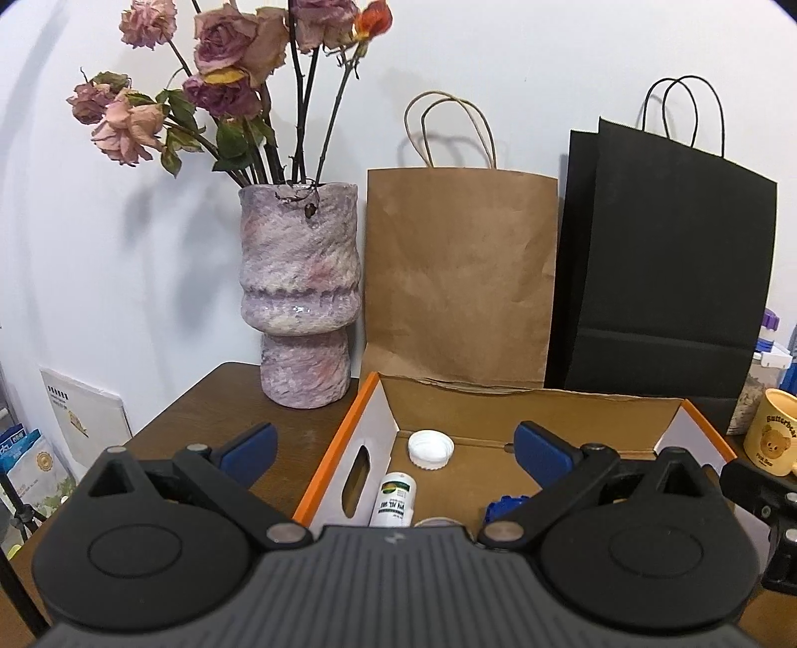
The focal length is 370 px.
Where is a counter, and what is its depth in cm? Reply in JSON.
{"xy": [209, 414], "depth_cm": 38.1}
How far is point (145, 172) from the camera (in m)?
0.463
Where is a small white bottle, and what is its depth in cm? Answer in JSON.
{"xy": [396, 501], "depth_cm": 24.6}
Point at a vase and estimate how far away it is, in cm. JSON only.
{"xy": [299, 299], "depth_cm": 35.1}
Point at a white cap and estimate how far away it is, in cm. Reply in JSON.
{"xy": [431, 449], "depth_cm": 32.5}
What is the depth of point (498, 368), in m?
0.382
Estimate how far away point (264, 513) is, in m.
0.065
